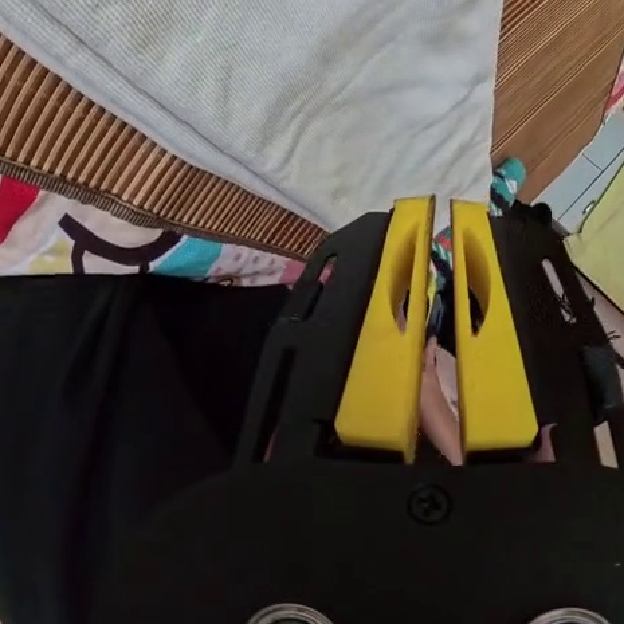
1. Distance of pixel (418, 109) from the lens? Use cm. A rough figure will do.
31 cm
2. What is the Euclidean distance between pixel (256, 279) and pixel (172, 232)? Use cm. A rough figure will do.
14 cm
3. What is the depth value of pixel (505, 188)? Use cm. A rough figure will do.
65 cm
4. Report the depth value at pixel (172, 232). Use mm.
287 mm
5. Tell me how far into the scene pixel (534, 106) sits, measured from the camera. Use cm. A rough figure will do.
51 cm
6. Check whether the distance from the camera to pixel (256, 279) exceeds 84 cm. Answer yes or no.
no
